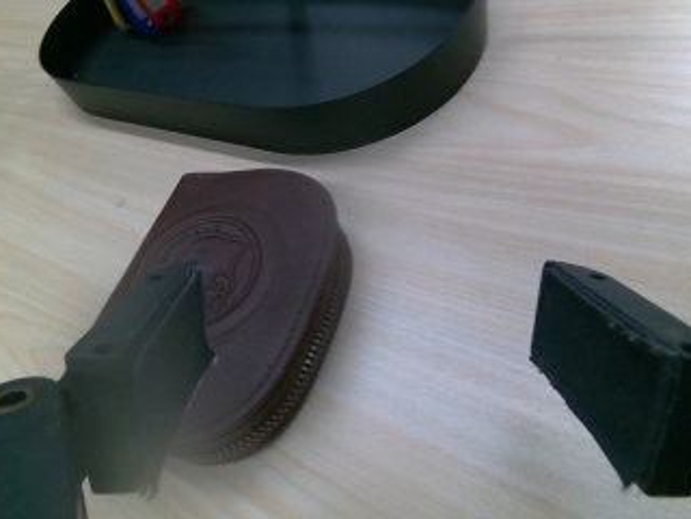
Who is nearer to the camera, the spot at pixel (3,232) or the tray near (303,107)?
The tray near (303,107).
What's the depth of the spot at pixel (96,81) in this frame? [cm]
32 cm.
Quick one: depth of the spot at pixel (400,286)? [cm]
17 cm.
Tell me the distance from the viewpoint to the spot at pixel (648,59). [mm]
200 mm.
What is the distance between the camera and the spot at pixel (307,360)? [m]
0.15 m.
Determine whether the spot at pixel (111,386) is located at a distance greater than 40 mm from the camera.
Yep.
